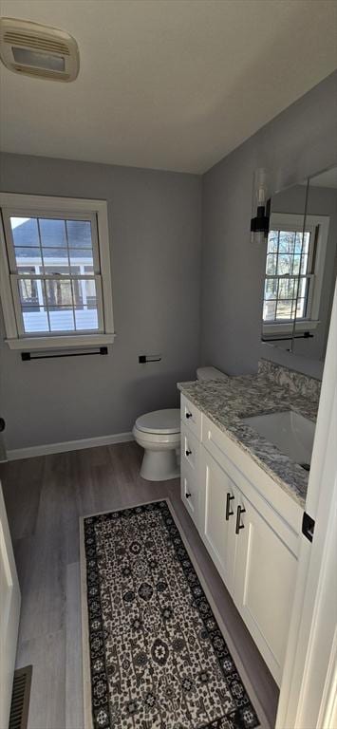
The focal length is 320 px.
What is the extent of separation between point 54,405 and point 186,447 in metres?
1.39

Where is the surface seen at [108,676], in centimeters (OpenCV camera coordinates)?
(-23, 121, 122)

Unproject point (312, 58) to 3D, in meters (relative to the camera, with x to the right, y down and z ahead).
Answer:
(0.58, -1.22, 1.26)

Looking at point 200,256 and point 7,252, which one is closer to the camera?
point 7,252

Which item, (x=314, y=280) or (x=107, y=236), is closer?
(x=314, y=280)

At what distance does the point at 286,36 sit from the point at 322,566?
67.7 inches

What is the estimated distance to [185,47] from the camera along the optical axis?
1228 millimetres

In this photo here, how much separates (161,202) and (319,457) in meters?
2.48

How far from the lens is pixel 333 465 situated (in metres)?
0.63

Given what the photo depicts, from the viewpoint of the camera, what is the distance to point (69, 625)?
1417mm

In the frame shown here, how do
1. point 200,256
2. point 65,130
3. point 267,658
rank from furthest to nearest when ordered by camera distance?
1. point 200,256
2. point 65,130
3. point 267,658

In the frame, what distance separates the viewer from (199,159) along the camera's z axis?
7.57 feet

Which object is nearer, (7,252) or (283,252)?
(283,252)

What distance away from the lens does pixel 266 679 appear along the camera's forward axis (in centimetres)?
121

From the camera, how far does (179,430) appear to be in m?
2.24

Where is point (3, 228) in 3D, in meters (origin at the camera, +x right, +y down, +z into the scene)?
(-1.20, -0.99, 2.30)

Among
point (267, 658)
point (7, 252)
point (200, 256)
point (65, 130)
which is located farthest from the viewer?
point (200, 256)

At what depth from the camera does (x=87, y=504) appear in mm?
2188

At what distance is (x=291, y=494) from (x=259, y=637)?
2.34 feet

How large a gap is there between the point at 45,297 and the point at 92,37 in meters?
1.66

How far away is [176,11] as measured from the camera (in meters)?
1.07

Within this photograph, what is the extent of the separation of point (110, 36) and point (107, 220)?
1.34 metres

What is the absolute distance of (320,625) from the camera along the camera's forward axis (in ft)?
2.42
